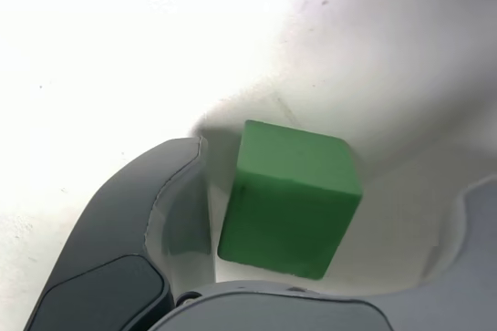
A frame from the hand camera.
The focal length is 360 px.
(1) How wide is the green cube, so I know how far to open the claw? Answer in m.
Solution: 0.039m
